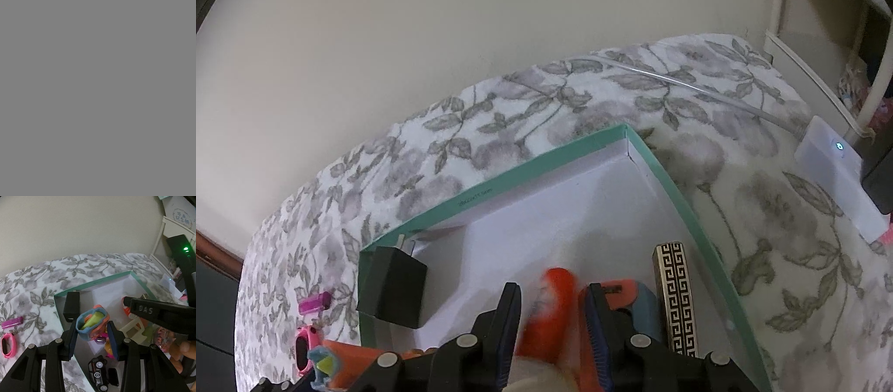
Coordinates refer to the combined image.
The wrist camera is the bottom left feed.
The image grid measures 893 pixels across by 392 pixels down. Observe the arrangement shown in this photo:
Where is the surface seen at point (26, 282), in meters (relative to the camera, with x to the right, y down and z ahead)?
(-0.231, -0.040, 0.232)

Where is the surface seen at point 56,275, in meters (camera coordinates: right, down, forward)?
(-0.128, -0.059, 0.260)

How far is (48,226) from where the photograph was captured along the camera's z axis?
0.758 feet

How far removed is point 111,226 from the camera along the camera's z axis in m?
0.305

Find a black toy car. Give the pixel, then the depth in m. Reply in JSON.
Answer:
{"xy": [98, 374], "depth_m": 0.102}

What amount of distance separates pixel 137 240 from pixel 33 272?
48.9 centimetres

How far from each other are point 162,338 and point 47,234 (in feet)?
1.525

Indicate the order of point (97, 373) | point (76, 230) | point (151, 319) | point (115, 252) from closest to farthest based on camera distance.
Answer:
point (151, 319)
point (97, 373)
point (76, 230)
point (115, 252)

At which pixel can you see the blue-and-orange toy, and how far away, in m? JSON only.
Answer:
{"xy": [92, 322], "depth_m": 0.105}

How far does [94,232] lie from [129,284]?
9.60 inches

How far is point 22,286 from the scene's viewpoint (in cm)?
22.3

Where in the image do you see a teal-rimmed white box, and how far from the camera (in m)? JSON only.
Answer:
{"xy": [104, 281], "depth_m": 0.238}

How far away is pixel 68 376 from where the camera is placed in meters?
0.112

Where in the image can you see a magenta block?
(12, 324)

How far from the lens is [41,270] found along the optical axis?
0.273 metres

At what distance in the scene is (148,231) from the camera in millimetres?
351

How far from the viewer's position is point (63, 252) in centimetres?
32.8

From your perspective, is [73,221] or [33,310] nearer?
[33,310]

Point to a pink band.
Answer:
(8, 345)

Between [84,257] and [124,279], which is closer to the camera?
[124,279]

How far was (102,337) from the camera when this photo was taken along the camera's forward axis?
0.477 feet

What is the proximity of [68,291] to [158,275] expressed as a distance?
364mm
